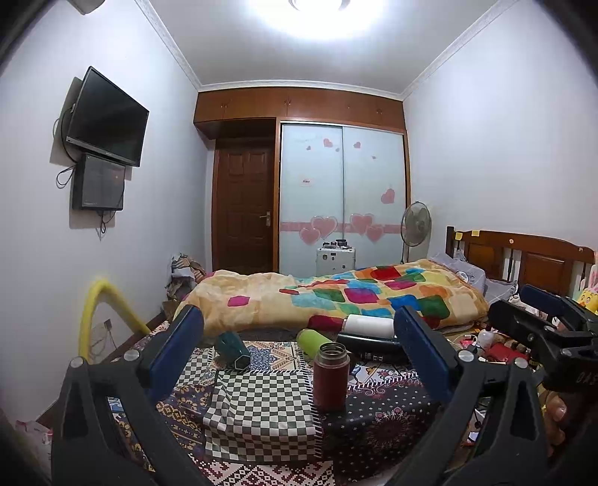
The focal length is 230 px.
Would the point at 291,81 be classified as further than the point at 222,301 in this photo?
Yes

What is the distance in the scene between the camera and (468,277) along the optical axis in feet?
3.740

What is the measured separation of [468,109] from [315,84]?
170.4 centimetres

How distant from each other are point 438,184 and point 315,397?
7.040ft

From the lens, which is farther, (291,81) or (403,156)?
(403,156)

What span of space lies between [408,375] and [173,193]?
2.267 metres

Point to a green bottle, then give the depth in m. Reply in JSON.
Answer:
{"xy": [312, 338], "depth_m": 0.514}

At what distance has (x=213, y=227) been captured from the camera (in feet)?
9.722

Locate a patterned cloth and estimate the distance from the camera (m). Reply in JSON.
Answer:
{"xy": [258, 407], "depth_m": 0.326}

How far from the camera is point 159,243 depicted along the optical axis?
67.80 inches

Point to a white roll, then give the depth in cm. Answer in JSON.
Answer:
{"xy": [368, 324], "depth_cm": 54.3}

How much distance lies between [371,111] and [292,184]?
1.310 metres

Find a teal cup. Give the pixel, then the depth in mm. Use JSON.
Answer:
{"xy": [234, 350], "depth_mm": 449}

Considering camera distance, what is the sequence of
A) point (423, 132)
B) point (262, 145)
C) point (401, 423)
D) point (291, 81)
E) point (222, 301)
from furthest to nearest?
point (262, 145), point (291, 81), point (423, 132), point (222, 301), point (401, 423)

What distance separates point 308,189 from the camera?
2.399 metres

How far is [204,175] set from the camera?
2.806 metres

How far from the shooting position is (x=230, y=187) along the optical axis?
292.8 cm

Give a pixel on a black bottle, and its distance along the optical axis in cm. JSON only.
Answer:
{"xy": [368, 345], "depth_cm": 47.4}

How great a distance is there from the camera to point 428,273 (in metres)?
1.211

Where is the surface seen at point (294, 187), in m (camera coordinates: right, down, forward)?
(-0.054, -0.563, 2.394)

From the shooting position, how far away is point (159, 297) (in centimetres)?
166.6

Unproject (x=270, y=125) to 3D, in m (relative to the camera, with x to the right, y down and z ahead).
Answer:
(-0.342, -1.362, 2.455)

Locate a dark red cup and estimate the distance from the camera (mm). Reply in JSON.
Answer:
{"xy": [331, 376], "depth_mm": 309}
